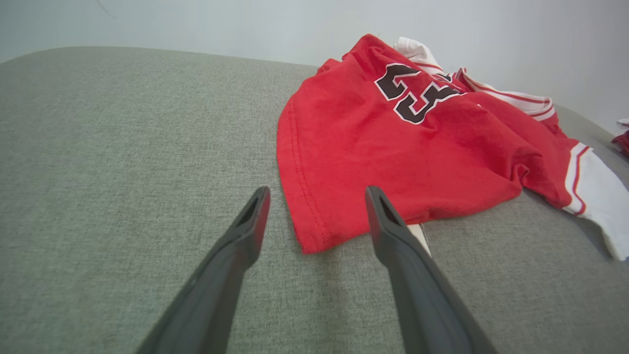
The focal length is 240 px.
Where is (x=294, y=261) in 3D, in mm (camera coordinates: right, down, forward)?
(-11, 41, 134)

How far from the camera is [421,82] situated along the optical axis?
263mm

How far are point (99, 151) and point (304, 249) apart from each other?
0.158 meters

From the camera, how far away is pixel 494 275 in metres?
0.151

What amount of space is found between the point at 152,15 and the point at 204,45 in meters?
0.099

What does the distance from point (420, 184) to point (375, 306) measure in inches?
4.02

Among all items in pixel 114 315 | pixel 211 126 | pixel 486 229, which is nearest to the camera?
pixel 114 315

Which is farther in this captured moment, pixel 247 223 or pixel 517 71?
pixel 517 71

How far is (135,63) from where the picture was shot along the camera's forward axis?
0.262 m

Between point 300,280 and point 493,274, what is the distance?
0.128 m

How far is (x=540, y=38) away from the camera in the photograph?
534 millimetres

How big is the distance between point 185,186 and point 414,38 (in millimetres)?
579

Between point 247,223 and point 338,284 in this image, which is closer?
point 247,223

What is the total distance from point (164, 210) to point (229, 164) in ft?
0.167

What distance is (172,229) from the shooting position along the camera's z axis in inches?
5.21

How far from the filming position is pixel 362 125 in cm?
22.1

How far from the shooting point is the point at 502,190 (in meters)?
0.191

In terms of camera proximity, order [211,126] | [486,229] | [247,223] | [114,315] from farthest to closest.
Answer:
[211,126], [486,229], [114,315], [247,223]

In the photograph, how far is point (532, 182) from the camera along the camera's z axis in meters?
0.205

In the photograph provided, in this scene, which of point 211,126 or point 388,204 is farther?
point 211,126

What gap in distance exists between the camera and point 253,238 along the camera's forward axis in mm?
82

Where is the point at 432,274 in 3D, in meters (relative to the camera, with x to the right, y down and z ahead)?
(0.033, 0.024, 0.064)

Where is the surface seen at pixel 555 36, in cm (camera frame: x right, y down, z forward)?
(59.4, -37.3, 53.3)
